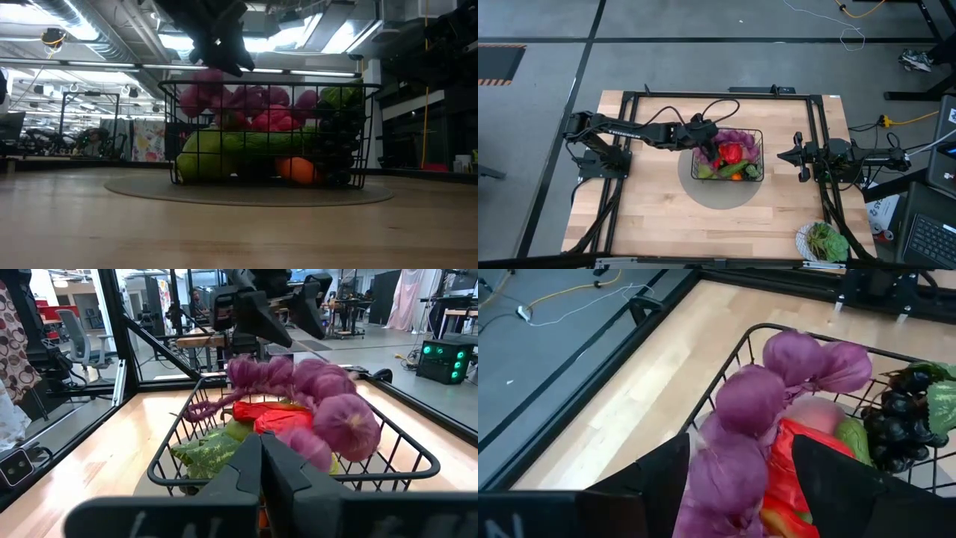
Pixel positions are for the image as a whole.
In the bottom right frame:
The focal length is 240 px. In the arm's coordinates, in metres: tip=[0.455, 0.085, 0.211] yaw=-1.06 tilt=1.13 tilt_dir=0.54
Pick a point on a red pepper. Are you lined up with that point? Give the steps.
Red pepper: at (782, 470)
Where the gripper would land if it went straight down: (741, 472)
Error right in the picture ≈ 0.030 m
Error up in the picture ≈ 0.020 m
Picture right, in the arm's axes = (cos(yaw), sin(yaw)) = (cos(-1.06), sin(-1.06)) = (0.489, -0.872)
Picture up, in the arm's axes = (-sin(yaw), cos(yaw)) = (0.872, 0.489)
Move = error right × picture right + error up × picture up = 0.030 × (0.489, -0.872) + 0.020 × (0.872, 0.489) = (0.032, -0.016) m
Goal = tip + move = (0.455, 0.085) + (0.032, -0.016) = (0.487, 0.069) m
Length of the move = √(0.032² + (-0.016)²) = 0.036 m
Lined up (within 0.02 m)? 0.036 ≥ 0.02, so no
